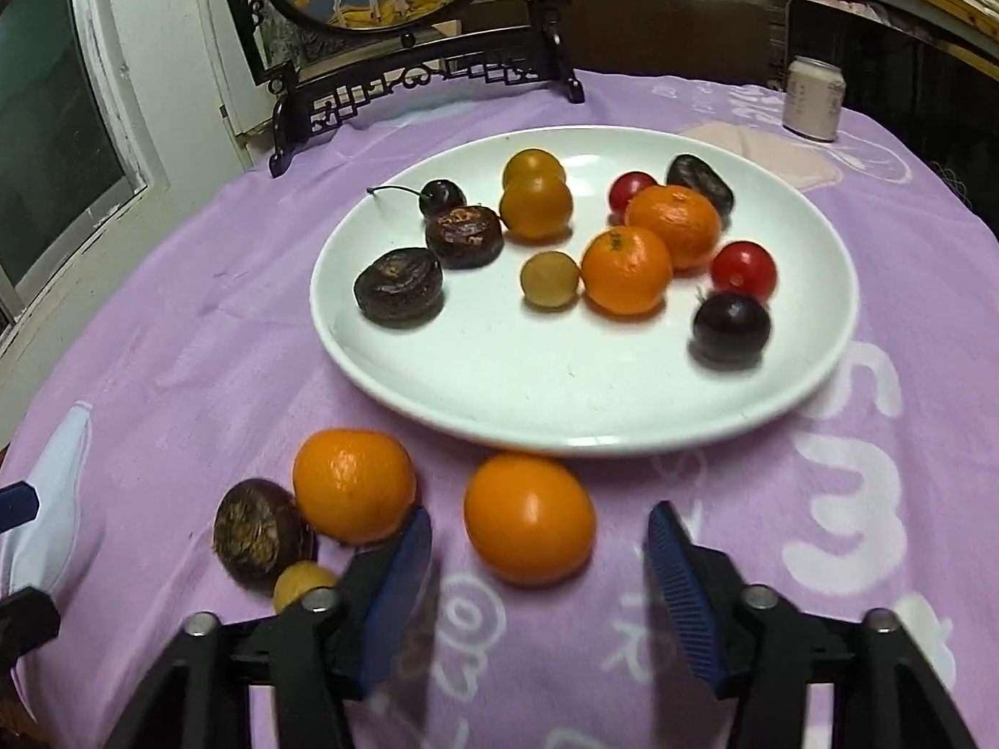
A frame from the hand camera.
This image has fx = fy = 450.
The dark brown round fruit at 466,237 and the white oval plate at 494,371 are 8 centimetres apart.
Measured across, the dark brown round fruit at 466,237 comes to 4 centimetres.
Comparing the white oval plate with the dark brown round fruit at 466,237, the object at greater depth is the dark brown round fruit.
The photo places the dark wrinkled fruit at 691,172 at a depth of 21 centimetres.
